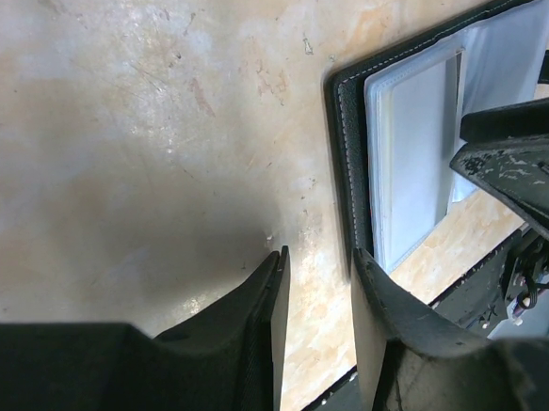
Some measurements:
How far back from the lens is the surface at (237, 96) in mm? Number only. -> 116
Can you tell me which is farther away, the surface at (63, 165) or the surface at (451, 220)? -> surface at (451, 220)
Camera-to-surface at (82, 235) range in mm? Number only. -> 105
The surface at (116, 220) and the surface at (339, 228): which one is nearer to the camera? -> surface at (116, 220)
Estimate depth: the surface at (448, 35). Use mm. Number only. -> 164
Work out how far the surface at (448, 35) is from the surface at (237, 96). Use mm. Number only. -> 104
